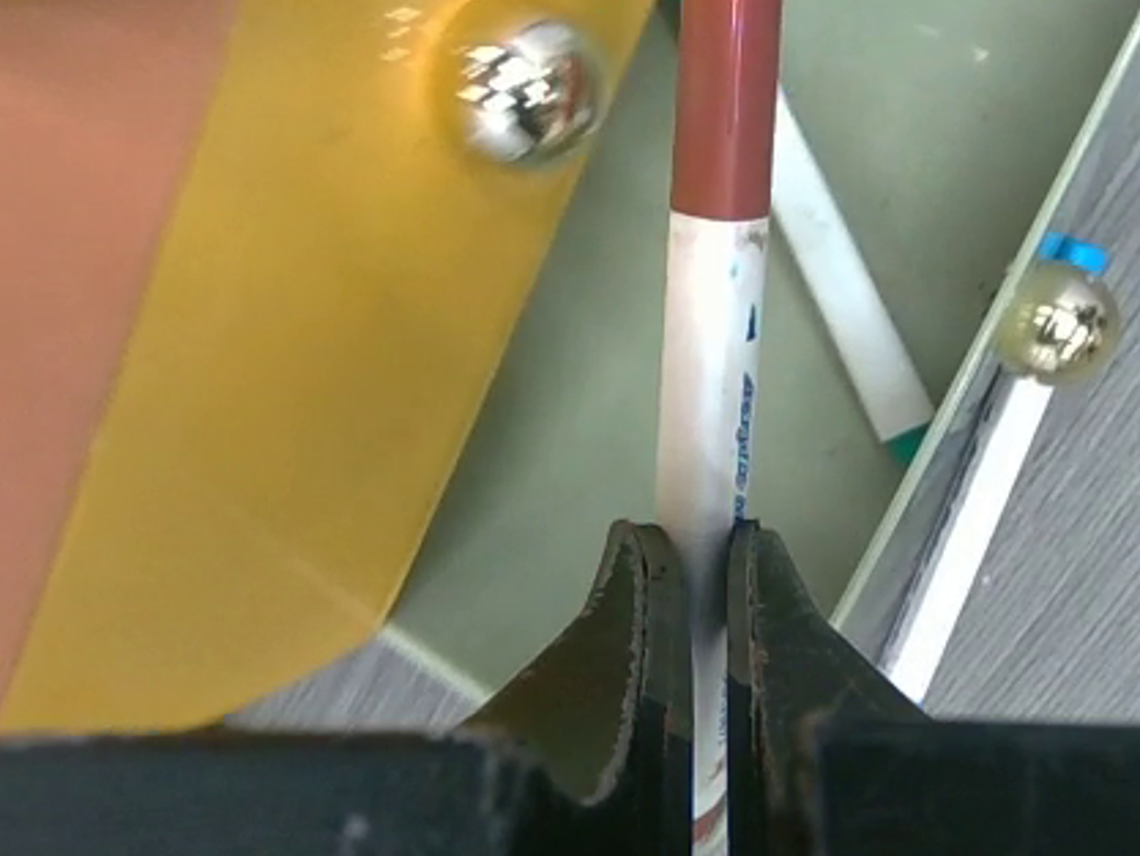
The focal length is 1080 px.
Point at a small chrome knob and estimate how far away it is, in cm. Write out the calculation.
Pixel: (1059, 332)
Edges: (1013, 302), (1112, 355)
Apparent size = sqrt((1112 - 1013)^2 + (355 - 302)^2) = 112 px
Actual size: about 2.1 cm
Depth = focal length * actual size / apparent size = 1080 * 2.1 / 112 = 20.2 cm
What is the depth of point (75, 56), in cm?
9.5
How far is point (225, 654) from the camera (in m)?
0.162
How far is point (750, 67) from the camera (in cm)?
12.2
